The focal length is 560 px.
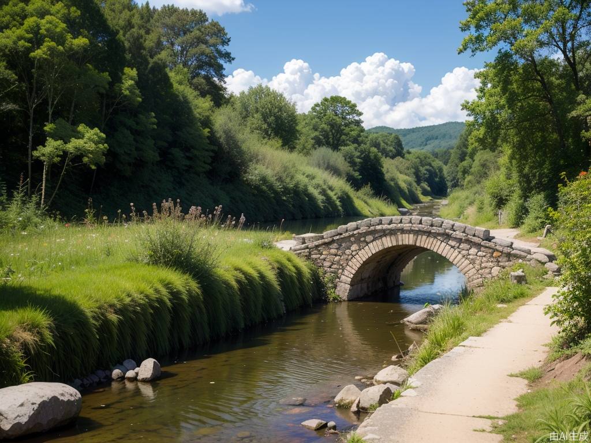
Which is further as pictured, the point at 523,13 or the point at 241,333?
the point at 523,13

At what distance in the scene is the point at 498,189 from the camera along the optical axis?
27891 mm

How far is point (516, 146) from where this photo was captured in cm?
2328

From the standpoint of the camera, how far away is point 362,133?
69.4 meters

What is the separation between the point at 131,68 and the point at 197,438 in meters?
25.3

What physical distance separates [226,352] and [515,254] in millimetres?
7513

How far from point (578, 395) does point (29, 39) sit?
20.5 metres

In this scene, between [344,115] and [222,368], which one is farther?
[344,115]

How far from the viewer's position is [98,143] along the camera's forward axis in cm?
2056

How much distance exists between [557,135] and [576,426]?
21718 millimetres

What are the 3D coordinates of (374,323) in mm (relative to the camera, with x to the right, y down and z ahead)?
(1789, 2327, 12641)

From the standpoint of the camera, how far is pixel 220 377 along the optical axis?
8.27 meters

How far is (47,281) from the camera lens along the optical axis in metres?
8.43

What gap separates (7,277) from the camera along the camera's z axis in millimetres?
8500

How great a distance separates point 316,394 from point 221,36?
4749 cm

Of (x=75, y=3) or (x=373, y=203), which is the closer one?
(x=75, y=3)

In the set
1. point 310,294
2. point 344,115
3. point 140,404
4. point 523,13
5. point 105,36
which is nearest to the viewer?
point 140,404

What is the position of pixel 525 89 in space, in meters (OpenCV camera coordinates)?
(9.45, -5.42, 22.88)

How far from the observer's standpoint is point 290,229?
97.0 feet

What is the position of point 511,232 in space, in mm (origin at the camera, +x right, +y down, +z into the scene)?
(8999, 445, 23172)

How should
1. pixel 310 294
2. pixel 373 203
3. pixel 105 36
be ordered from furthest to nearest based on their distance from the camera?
pixel 373 203
pixel 105 36
pixel 310 294

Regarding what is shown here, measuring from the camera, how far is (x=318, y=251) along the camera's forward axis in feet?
51.3

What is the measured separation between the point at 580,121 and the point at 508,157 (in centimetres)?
320
